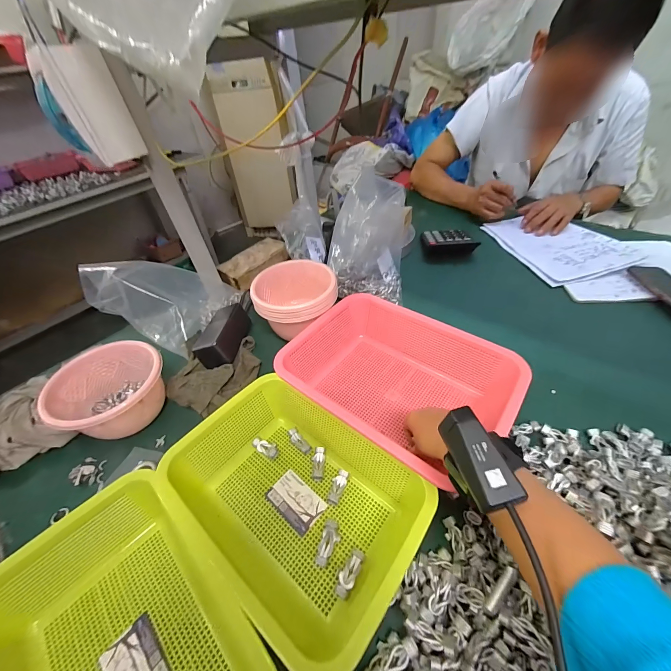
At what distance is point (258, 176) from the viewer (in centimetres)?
209.4

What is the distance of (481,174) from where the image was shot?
36.07 inches

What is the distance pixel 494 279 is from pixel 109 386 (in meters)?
0.779

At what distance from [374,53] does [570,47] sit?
149.5 cm

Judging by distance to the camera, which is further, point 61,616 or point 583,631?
point 61,616

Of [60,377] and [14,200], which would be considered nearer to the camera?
[60,377]

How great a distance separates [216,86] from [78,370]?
1.945m

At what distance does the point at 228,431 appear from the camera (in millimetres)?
393

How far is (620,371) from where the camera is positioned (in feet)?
1.585

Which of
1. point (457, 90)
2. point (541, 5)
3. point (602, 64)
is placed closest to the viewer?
point (602, 64)

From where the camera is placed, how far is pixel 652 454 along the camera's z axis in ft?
1.175

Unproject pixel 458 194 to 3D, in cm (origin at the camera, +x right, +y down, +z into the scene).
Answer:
(35.1, -40.3, 85.5)

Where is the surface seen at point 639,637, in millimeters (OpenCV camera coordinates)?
(146, 145, 143)

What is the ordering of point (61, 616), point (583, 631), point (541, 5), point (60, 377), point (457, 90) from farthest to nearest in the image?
point (457, 90) > point (541, 5) > point (60, 377) > point (61, 616) > point (583, 631)

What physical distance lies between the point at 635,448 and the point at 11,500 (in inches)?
31.51

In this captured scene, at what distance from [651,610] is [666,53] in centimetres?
189.5

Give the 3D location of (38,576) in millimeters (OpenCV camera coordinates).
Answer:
(-289, 234, 290)

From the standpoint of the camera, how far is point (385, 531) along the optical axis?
0.335m

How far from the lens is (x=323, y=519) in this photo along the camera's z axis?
34.6 cm

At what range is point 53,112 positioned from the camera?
37.7 centimetres

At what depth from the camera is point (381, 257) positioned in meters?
0.592

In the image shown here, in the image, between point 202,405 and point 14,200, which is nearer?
point 202,405

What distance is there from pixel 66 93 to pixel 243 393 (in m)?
0.434
